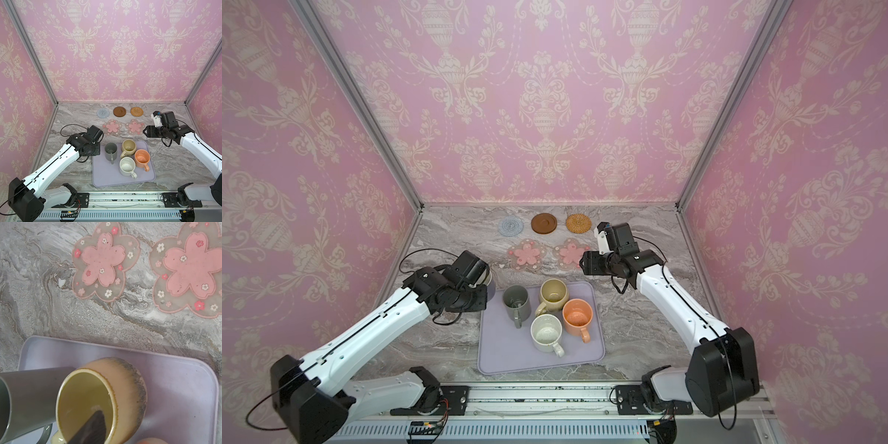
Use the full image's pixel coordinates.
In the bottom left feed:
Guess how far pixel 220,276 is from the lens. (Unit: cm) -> 21.9 cm
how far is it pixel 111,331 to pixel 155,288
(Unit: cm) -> 10.3 cm
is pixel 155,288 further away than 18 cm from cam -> yes
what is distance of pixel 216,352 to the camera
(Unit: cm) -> 21.6 cm
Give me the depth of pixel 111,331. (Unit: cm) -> 32.3 cm
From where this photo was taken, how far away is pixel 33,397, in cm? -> 27.6 cm
